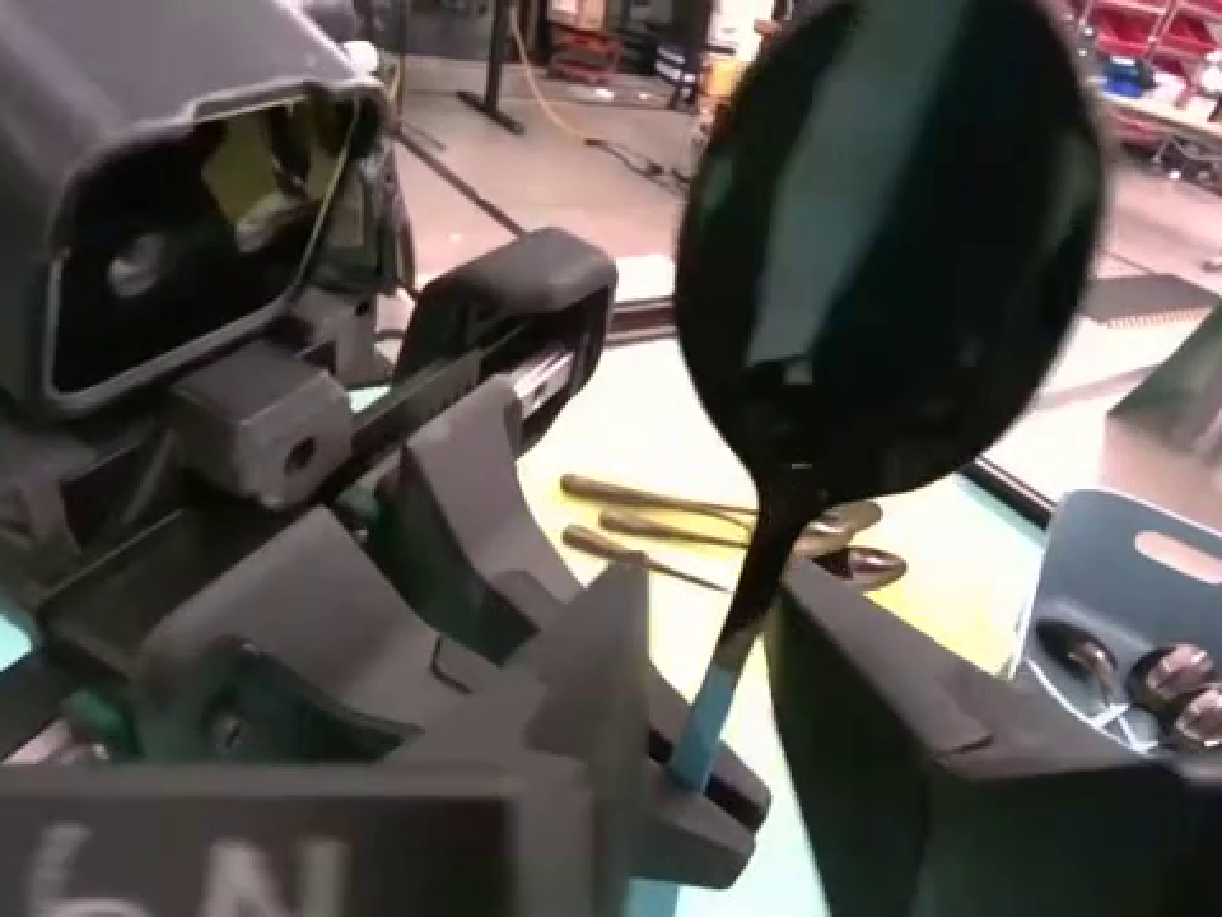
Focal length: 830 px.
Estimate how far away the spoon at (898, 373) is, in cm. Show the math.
Real span ~ 3.4 cm
Opposite edges: (688, 373), (1045, 373)
Span in the image = 1045 - 688 = 357 px
Depth = focal length * real span / span in the image = 830 * 3.4 / 357 = 7.9 cm
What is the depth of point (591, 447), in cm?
52.5
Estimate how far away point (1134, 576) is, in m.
0.46
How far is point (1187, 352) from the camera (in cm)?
279.2
